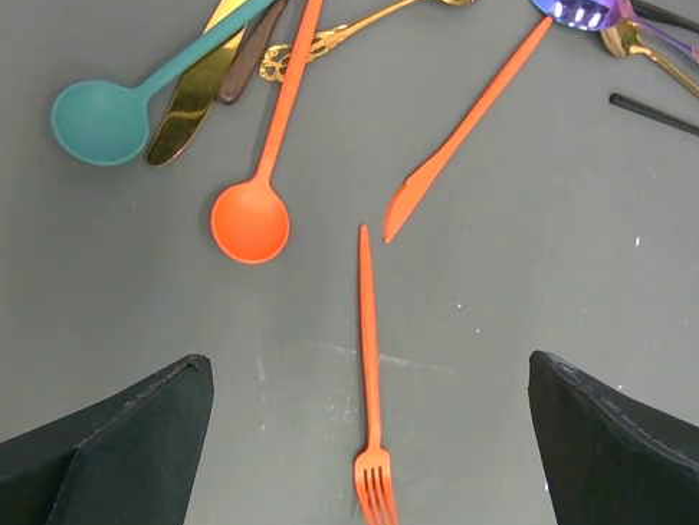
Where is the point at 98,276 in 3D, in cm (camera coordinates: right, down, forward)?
(-12.5, 0.7, 28.3)

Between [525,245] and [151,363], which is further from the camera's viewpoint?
[525,245]

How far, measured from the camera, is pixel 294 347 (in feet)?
1.038

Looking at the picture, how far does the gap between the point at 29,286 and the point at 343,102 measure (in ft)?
0.629

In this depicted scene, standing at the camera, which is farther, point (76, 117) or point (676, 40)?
point (676, 40)

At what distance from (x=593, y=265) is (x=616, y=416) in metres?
0.322

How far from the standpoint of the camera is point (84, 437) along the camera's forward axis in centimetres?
8.9

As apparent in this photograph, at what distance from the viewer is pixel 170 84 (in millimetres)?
296

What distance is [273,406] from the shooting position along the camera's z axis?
12.27 inches

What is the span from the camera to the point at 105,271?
0.934 feet

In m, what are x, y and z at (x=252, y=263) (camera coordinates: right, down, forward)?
(-0.051, 0.001, 0.296)

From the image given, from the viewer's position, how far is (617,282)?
15.66 inches

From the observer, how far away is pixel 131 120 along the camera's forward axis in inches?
11.16

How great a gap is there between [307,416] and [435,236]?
0.436ft

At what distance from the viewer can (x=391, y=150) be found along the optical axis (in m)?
0.340

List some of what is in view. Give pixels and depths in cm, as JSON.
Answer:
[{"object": "grey table", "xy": [587, 279], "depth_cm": 38.8}, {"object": "orange fork", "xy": [367, 309], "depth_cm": 32.8}]

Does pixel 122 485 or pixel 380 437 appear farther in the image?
pixel 380 437

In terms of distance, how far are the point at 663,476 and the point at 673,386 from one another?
40.1cm
